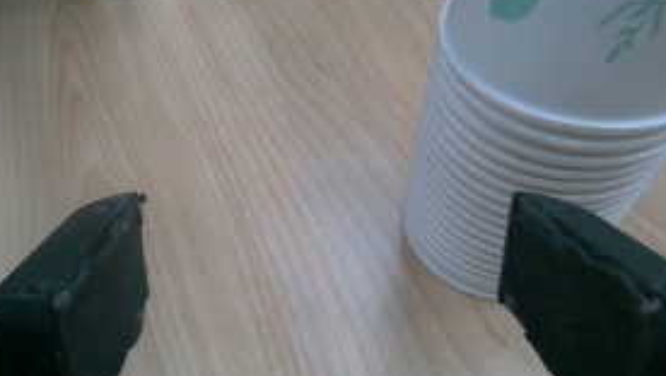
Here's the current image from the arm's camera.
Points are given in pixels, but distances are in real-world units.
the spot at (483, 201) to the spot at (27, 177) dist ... 0.208 meters
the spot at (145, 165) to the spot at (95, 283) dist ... 0.182 meters
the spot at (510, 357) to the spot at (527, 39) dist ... 0.118 meters
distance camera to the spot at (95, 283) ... 0.072 meters
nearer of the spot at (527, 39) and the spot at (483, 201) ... the spot at (527, 39)
